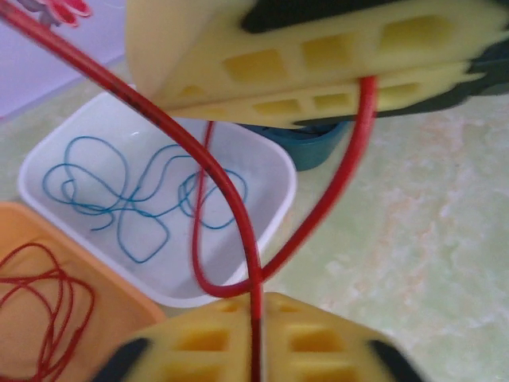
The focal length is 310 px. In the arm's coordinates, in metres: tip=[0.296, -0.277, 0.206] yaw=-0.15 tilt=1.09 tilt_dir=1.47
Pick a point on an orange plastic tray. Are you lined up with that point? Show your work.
Orange plastic tray: at (122, 310)
Going straight down, the gripper lands at: (258, 288)
Gap right in the image: about -0.135 m
Gap up in the image: about 0.031 m, after correcting for the viewing angle (in raw pixels, the point is below the landing spot)
Image right, in the arm's axes = (cos(yaw), sin(yaw)) = (cos(-0.15), sin(-0.15)) = (0.989, -0.149)
Image up, in the arm's axes = (-sin(yaw), cos(yaw)) = (0.149, 0.989)
Move = gap right * image right + gap up * image up = -0.135 * (0.989, -0.149) + 0.031 * (0.149, 0.989) = (-0.129, 0.051) m
Goal = tip + move = (0.296, -0.277) + (-0.129, 0.051) = (0.167, -0.226) m
Length of the move = sqrt((-0.129)^2 + 0.051^2) = 0.139 m
Lined up (within 0.02 m)? 0.139 >= 0.02, so no
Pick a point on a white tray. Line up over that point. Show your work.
White tray: at (165, 278)
Going straight down, the gripper lands at: (258, 288)
Gap right in the image: about -0.102 m
Gap up in the image: about 0.060 m
Image right, in the arm's axes = (cos(yaw), sin(yaw)) = (cos(-0.15), sin(-0.15)) = (0.989, -0.149)
Image up, in the arm's axes = (-sin(yaw), cos(yaw)) = (0.149, 0.989)
Move = gap right * image right + gap up * image up = -0.102 * (0.989, -0.149) + 0.060 * (0.149, 0.989) = (-0.092, 0.075) m
Goal = tip + move = (0.296, -0.277) + (-0.092, 0.075) = (0.204, -0.202) m
Length of the move = sqrt((-0.092)^2 + 0.075^2) = 0.119 m
Already lined up (within 0.02 m)? 0.119 >= 0.02, so no
